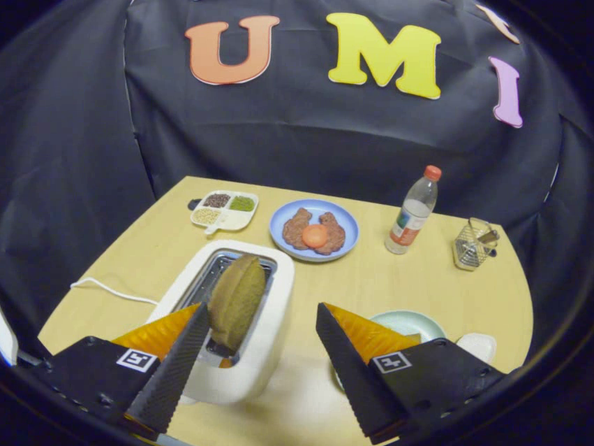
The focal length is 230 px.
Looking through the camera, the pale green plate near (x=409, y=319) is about 28.1 centimeters away.
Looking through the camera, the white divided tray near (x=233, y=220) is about 51.9 centimeters away.
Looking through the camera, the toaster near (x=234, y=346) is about 14.6 centimeters away.
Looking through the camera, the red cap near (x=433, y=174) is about 32.2 centimeters away.
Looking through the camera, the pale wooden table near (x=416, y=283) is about 36.7 centimeters away.
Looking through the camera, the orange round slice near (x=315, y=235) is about 46.0 centimeters away.
